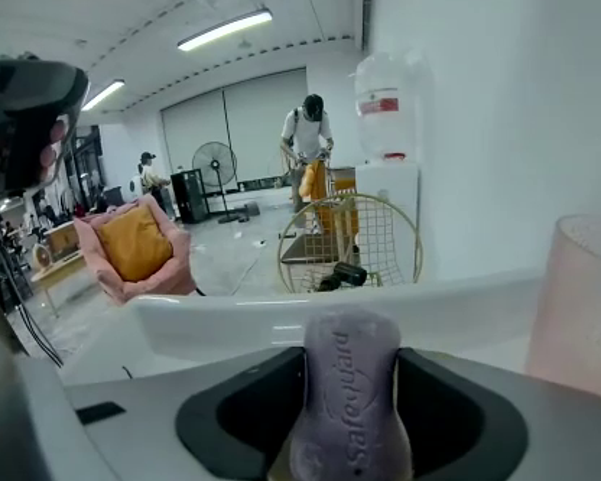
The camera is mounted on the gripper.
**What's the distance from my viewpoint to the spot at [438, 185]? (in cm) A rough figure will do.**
66 cm

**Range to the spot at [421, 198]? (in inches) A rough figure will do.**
35 in

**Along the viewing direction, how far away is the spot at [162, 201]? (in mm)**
4231 mm

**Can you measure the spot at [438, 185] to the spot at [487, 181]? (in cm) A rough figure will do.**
33 cm

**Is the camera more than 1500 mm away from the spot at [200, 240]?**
Yes

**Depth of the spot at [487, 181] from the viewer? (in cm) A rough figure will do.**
35 cm

